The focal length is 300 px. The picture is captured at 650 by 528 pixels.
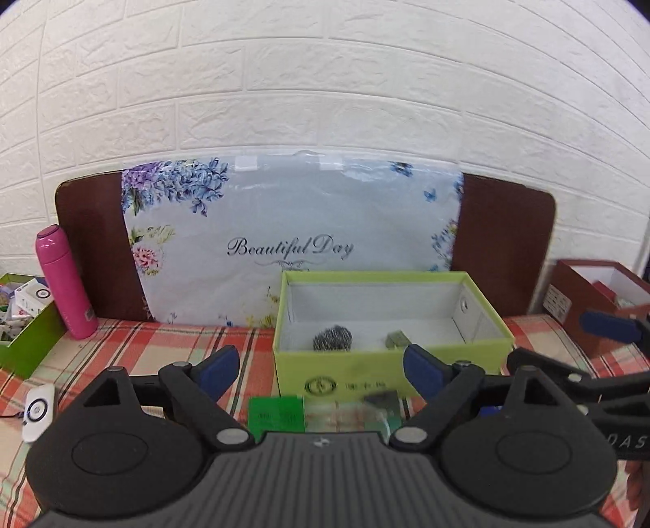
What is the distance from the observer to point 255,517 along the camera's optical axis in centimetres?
3.7

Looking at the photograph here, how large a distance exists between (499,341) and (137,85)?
56.6 centimetres

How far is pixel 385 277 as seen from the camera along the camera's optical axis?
16.71 inches

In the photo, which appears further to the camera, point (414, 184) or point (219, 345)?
point (219, 345)

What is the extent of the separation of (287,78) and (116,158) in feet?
0.890

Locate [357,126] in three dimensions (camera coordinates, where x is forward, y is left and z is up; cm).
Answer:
(35.6, -4.7, 19.2)

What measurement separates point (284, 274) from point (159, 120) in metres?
0.283

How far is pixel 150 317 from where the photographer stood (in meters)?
0.452

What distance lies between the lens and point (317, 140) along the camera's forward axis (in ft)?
1.189

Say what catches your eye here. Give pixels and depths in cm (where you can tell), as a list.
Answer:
- steel-wool scrubber (332, 338): 39.1 cm
- lime-green open box (390, 364): 29.7 cm
- red-brown box (597, 301)
- pink bottle (65, 280): 34.9 cm
- small olive block (396, 339): 39.7 cm
- green label (278, 414): 29.4 cm

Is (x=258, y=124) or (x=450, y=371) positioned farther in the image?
(x=258, y=124)

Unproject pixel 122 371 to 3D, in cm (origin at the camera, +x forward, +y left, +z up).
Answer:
(8.2, 6.7, -3.3)

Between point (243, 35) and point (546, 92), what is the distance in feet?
1.531

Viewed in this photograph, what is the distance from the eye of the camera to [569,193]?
0.401 meters

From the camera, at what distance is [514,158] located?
375mm

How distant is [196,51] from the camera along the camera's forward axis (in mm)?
290

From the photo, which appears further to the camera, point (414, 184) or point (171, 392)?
point (414, 184)

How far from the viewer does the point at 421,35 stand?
29.2 cm
